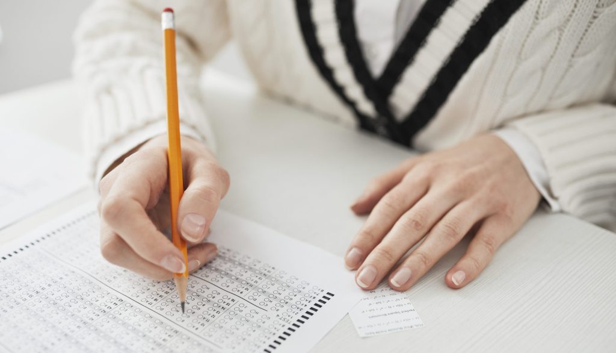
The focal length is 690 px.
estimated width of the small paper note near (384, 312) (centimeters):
4
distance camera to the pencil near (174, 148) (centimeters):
41
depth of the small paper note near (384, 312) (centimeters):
39
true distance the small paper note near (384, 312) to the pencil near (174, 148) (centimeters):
16
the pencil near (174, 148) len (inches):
7
